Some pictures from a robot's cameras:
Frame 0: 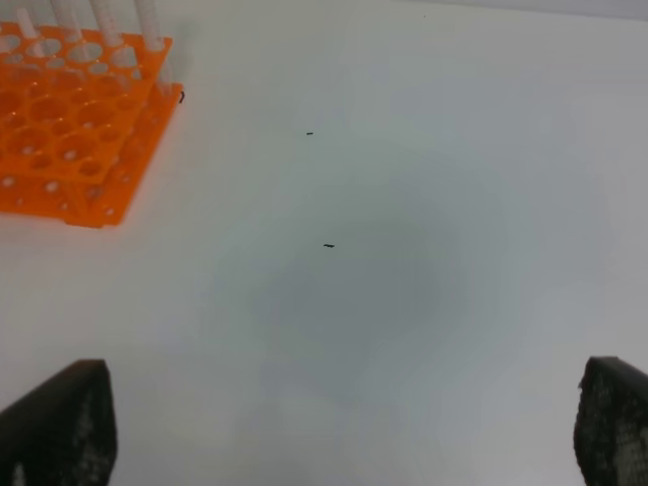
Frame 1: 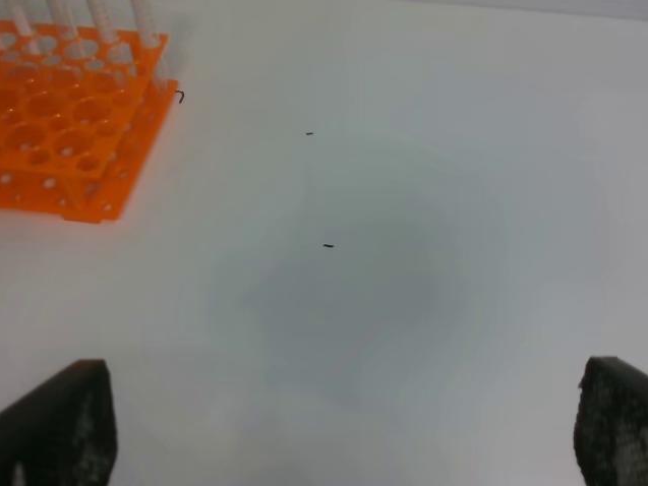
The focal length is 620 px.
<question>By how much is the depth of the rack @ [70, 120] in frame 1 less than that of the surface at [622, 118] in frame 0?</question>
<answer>9.7 centimeters</answer>
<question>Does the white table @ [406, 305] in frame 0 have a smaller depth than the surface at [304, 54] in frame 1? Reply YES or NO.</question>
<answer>YES</answer>
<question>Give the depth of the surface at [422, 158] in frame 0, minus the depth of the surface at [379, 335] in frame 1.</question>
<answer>11.0 centimeters</answer>
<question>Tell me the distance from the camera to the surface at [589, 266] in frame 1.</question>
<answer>46.1 centimeters</answer>
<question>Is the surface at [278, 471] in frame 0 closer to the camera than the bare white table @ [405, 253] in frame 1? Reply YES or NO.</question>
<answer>YES</answer>
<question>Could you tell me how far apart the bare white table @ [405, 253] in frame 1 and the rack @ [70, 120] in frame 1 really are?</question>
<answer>27.0 centimeters</answer>
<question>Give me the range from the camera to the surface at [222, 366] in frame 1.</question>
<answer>40.8 centimeters</answer>
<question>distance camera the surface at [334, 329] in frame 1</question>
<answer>42.5 centimeters</answer>
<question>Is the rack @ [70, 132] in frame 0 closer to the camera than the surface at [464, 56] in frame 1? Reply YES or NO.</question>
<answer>YES</answer>
